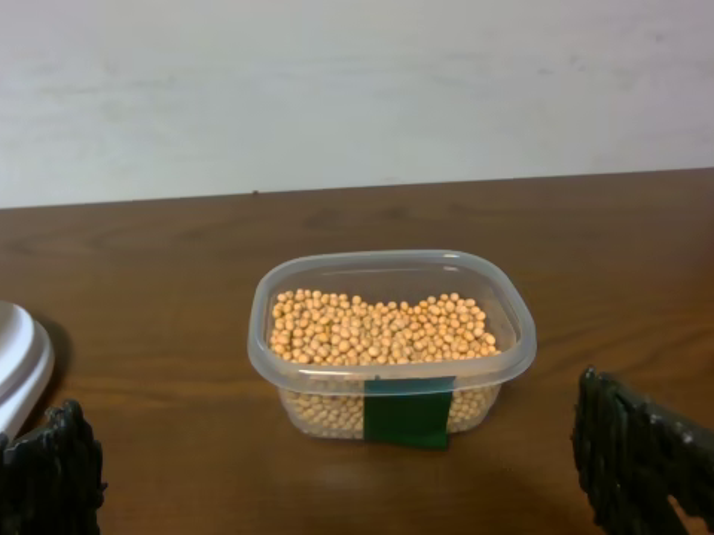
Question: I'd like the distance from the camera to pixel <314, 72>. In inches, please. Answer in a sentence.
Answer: The camera is separated from pixel <314, 72> by 21.3 in.

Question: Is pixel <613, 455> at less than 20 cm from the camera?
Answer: yes

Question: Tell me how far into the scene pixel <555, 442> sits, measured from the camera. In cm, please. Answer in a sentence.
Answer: Relative to the camera, pixel <555, 442> sits at a depth of 29.5 cm.

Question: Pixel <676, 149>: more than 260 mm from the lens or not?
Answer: yes

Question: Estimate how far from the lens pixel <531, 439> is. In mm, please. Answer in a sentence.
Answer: The camera sees pixel <531, 439> at a depth of 297 mm.

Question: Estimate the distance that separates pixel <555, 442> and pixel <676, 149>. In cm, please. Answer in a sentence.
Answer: The Euclidean distance from pixel <555, 442> to pixel <676, 149> measures 50.8 cm.

